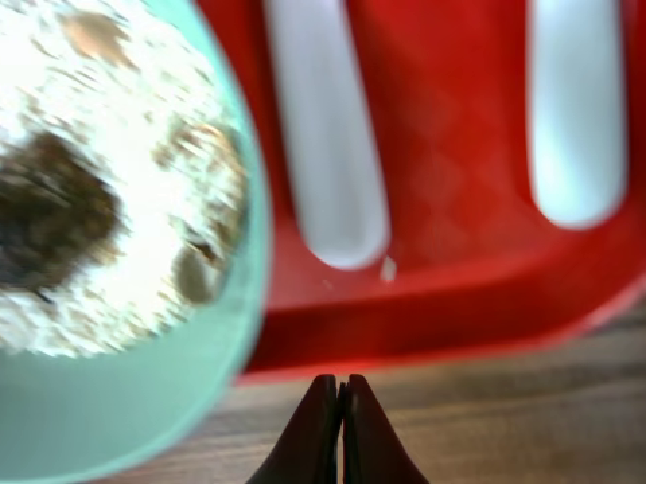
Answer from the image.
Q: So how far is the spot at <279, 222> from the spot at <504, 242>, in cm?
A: 6.1 cm
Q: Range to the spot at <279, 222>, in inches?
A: 4.6 in
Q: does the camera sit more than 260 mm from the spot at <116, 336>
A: no
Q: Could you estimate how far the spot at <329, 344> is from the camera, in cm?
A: 12.0 cm
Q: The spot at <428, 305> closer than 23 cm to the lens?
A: yes
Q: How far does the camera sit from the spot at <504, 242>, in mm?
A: 116 mm
